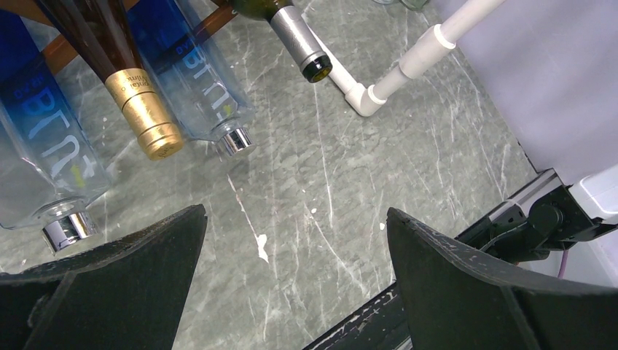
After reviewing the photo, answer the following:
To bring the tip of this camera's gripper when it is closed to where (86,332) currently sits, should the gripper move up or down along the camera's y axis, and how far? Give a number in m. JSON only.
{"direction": "down", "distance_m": 0.017}

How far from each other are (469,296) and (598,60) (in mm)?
731

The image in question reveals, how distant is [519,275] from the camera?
7.3cm

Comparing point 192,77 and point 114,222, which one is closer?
point 114,222

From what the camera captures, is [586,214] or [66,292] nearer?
[66,292]

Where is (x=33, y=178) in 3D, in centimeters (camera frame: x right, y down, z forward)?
(-19.4, 0.1, 21.9)

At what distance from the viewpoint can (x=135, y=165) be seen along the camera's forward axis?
0.34m

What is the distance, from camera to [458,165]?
1.819 feet

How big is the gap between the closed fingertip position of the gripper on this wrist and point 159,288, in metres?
0.07

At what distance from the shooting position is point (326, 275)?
1.270 feet

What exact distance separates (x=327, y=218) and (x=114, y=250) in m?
0.34

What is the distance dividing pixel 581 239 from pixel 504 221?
0.442 ft

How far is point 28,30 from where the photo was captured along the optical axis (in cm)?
28.6

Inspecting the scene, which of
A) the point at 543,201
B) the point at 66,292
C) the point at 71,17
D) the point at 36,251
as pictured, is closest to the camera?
the point at 66,292

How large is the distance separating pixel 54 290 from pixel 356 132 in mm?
450

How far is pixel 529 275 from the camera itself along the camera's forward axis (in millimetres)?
76

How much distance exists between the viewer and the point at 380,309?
0.40 m

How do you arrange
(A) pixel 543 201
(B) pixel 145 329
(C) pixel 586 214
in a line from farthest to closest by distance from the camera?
1. (A) pixel 543 201
2. (C) pixel 586 214
3. (B) pixel 145 329

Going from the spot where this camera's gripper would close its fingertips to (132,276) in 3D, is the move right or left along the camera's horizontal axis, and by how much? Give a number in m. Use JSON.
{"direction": "left", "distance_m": 0.043}

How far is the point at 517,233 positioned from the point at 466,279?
1.569 feet

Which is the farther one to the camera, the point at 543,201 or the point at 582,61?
the point at 582,61

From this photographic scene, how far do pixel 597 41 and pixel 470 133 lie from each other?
10.39 inches

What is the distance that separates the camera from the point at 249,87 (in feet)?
1.43

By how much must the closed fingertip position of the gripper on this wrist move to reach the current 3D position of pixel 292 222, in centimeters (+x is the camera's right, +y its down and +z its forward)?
(-1.3, 4.0, 24.4)

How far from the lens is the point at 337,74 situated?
48.0 cm

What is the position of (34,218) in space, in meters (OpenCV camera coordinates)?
(-0.200, 0.030, 0.227)

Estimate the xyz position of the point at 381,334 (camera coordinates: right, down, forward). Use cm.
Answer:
(9.1, 19.6, 38.9)
